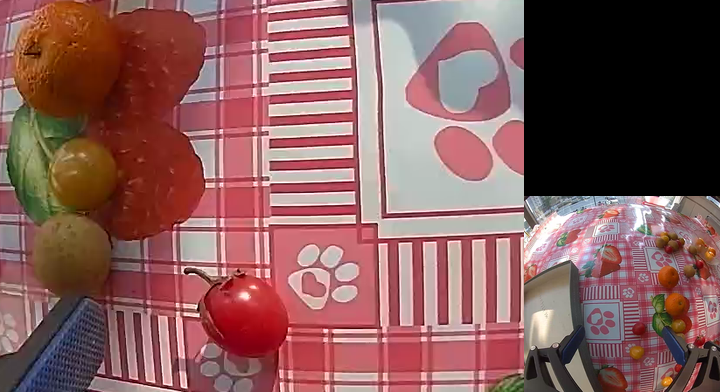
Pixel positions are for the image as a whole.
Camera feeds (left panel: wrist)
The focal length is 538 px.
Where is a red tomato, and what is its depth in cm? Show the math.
Pixel: (244, 314)
Edge pixels: (197, 310), (289, 319)
Apparent size = √((289 − 197)² + (319 − 310)²) = 92 px
Physical size ≈ 2.4 cm
Depth = focal length × physical size / apparent size = 538 × 2.4 / 92 = 14.0 cm
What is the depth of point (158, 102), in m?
0.163
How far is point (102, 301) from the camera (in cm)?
16.1
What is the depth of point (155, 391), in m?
0.153
